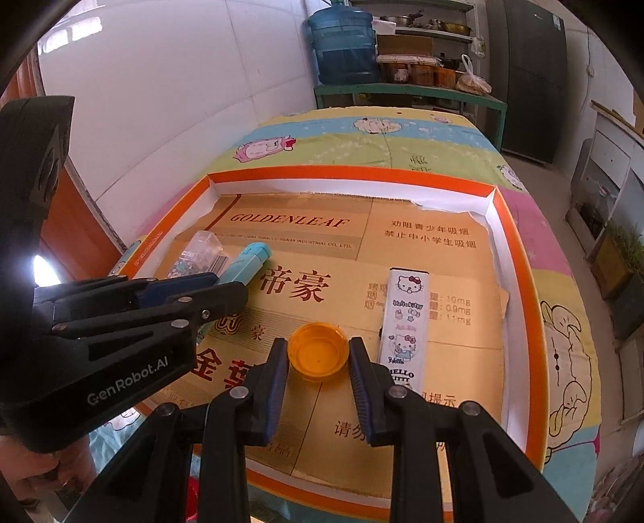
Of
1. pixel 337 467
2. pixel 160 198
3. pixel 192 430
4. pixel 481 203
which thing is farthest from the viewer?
pixel 160 198

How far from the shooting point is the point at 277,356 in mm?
102

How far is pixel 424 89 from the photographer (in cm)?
68.1

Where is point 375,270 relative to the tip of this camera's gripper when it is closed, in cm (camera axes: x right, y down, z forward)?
(3.5, -4.3, 3.0)

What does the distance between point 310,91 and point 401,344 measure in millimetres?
1027

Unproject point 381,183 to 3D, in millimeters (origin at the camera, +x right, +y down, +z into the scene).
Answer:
(54, -86, 201)

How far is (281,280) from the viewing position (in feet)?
0.540

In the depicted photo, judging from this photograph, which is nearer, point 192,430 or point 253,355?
point 192,430

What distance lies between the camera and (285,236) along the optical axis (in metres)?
0.194

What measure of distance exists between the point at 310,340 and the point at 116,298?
0.373ft

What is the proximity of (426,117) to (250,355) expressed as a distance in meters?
0.537

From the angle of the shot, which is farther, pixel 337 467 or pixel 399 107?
pixel 399 107

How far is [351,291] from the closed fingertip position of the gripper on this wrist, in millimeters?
42

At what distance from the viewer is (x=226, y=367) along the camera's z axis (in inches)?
5.27

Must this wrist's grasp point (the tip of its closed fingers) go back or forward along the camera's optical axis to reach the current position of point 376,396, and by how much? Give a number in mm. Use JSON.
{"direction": "back", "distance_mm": 52}

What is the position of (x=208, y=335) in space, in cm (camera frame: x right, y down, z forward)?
(-7.4, 3.6, 14.9)

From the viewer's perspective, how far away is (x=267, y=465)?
0.318ft

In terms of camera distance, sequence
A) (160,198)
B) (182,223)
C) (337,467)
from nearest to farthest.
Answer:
(337,467) < (182,223) < (160,198)

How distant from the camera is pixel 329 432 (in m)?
0.106

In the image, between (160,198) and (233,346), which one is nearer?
(233,346)

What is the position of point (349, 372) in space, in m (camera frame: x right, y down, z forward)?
(0.014, 0.046, 0.116)

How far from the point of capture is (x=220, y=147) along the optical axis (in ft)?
1.353

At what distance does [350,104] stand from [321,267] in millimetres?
1656

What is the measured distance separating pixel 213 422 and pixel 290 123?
21.14 inches

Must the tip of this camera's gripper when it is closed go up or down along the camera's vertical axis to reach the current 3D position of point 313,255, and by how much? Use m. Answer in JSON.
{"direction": "up", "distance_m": 0.054}

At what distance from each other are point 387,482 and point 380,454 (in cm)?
1.6

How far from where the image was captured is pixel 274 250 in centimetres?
18.4
